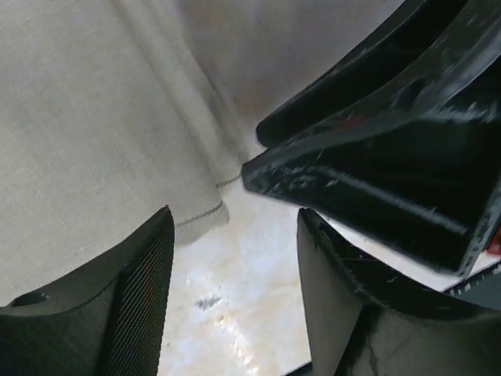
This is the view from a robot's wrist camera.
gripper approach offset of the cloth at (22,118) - 3 cm
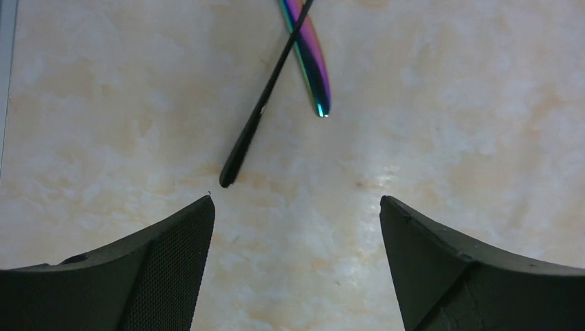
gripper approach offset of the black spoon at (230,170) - 5 cm
